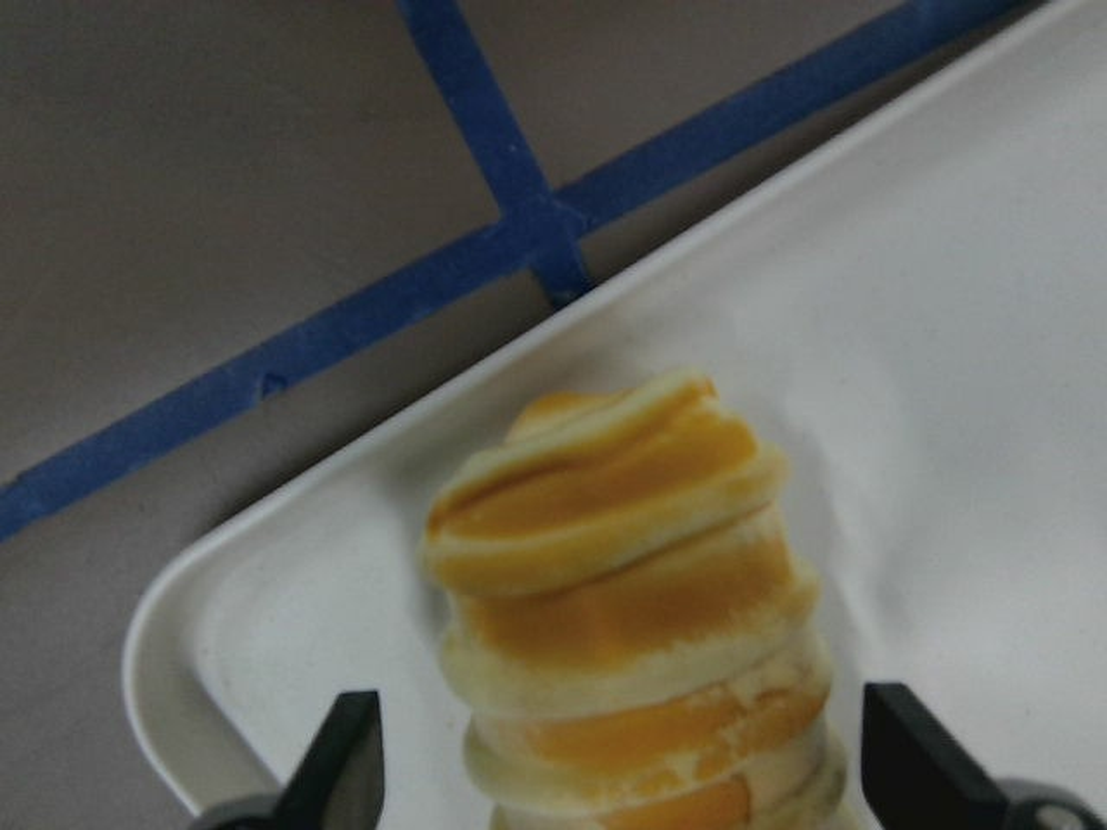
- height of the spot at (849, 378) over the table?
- 0 mm
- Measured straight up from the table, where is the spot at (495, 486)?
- 31 mm
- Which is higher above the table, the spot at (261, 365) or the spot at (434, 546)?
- The spot at (434, 546)
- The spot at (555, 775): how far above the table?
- 42 mm
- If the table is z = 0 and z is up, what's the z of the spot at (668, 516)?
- 38 mm
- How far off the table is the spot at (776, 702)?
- 38 mm
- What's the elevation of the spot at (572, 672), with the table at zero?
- 43 mm
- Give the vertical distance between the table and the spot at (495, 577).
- 38 mm
